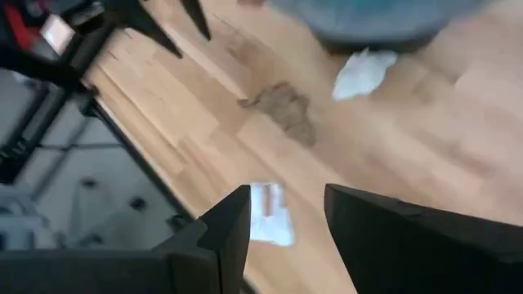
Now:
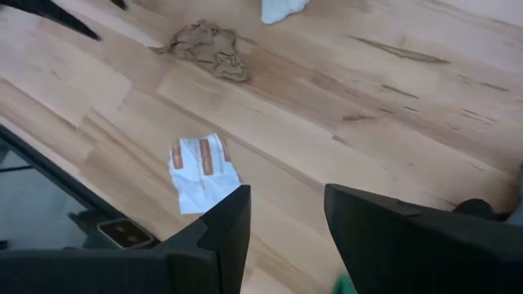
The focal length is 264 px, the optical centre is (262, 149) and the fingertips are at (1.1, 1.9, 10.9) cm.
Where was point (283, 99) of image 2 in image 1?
[338, 168]
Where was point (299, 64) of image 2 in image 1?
[356, 142]
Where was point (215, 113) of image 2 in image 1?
[280, 166]
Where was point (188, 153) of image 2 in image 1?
[255, 193]
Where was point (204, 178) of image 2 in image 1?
[263, 217]
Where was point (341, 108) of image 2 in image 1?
[384, 186]
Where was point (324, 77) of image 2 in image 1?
[375, 158]
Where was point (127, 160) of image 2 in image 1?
[207, 184]
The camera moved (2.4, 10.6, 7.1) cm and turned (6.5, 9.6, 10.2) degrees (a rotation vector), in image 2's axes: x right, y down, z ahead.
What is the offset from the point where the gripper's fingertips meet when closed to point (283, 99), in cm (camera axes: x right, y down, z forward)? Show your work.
Match in image 1: (338, 168)
Lens distortion: small
With the camera's turn undone = (338, 168) rotated by (-6.5, -9.6, -10.2) degrees = (297, 188)
Parallax in y = 188 - 99 = 89 px
Pixels from centre = 188 - 149 = 39 px
Depth = (focal length · move down - pixels from centre · move ahead) / parallax = (264 · 10.6 - 39 · 7.1) / 89 = (2798.4 - 276.9) / 89 = 2521.5 / 89 = 28.3 cm
Right of the camera = (x - centre x) · depth / focal length = (283 - 262) · 28.3 / 264 = 2.3 cm
Down from the camera = (y - centre y) · depth / focal length = (99 - 149) · 28.3 / 264 = -5.4 cm
Offset = (right, down, depth) - fingertips = (2.3, -5.4, 28.3) - (1.1, 1.9, 10.9) = (1.2, -7.3, 17.4) cm
Between the fingers? no
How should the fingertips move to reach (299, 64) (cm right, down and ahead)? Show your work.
Match in image 1: (356, 142)
Lens distortion: small
With the camera's turn undone = (356, 142) rotated by (-6.5, -9.6, -10.2) degrees = (309, 160)
Parallax in y = 160 - 64 = 96 px
Pixels from centre = 160 - 149 = 11 px
Depth = (focal length · move down - pixels from centre · move ahead) / parallax = (264 · 10.6 - 11 · 7.1) / 96 = (2798.4 - 78.1) / 96 = 2720.3 / 96 = 28.3 cm
Right of the camera = (x - centre x) · depth / focal length = (299 - 262) · 28.3 / 264 = 4.0 cm
Down from the camera = (y - centre y) · depth / focal length = (64 - 149) · 28.3 / 264 = -9.1 cm
Offset = (right, down, depth) - fingertips = (4.0, -9.1, 28.3) - (1.1, 1.9, 10.9) = (2.9, -11.0, 17.4) cm
Between the fingers? no
